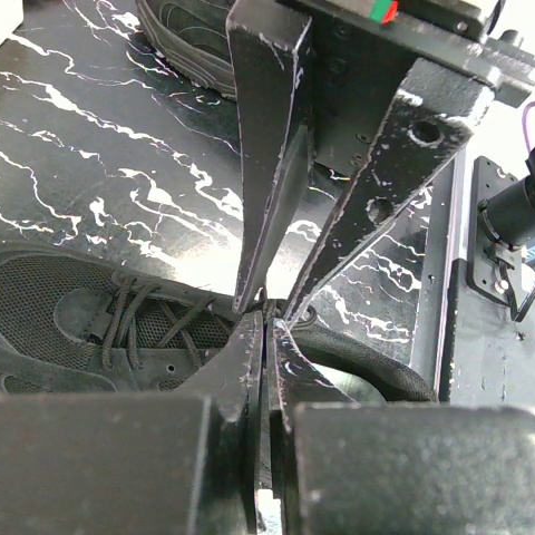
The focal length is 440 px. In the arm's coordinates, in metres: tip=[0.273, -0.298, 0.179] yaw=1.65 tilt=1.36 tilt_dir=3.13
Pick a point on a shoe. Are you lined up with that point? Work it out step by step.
Shoe: at (186, 28)
Going straight down, the gripper lands at: (268, 327)
Offset right in the picture ≈ -0.034 m
Offset up in the picture ≈ 0.306 m
Picture right, in the arm's axes = (cos(yaw), sin(yaw)) = (cos(1.65), sin(1.65)) = (-0.079, 0.997)
Picture up, in the arm's axes = (-sin(yaw), cos(yaw)) = (-0.997, -0.079)
Move = offset right * picture right + offset up * picture up = -0.034 * (-0.079, 0.997) + 0.306 * (-0.997, -0.079) = (-0.302, -0.058) m
New position = tip + move = (0.273, -0.298) + (-0.302, -0.058) = (-0.029, -0.356) m
Distance to move = sqrt((-0.302)^2 + (-0.058)^2) = 0.308 m
Lined up (within 0.02 m)? 0.308 >= 0.02, so no
